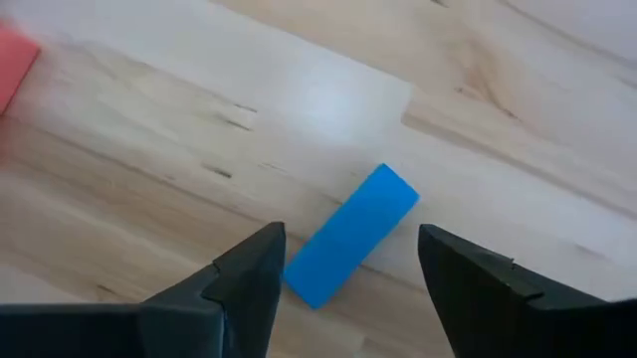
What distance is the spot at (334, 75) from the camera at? ~17.4 centimetres
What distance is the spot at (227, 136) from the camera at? ~17.8 centimetres
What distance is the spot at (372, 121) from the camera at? ~17.3 centimetres
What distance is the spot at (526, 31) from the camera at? ~16.8 centimetres
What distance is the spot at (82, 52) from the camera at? ~18.1 centimetres
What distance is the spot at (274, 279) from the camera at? ~9.1 centimetres
